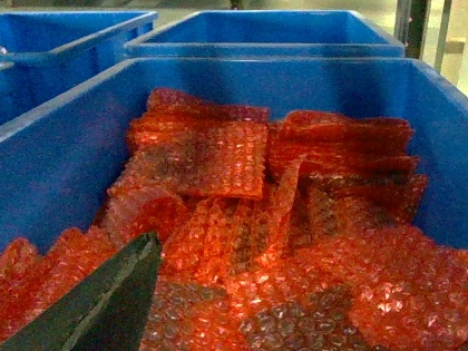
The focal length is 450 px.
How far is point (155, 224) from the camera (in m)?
0.325
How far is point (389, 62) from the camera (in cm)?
52.2
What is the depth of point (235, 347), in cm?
23.4
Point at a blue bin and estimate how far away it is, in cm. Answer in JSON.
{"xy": [215, 33], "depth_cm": 95.5}
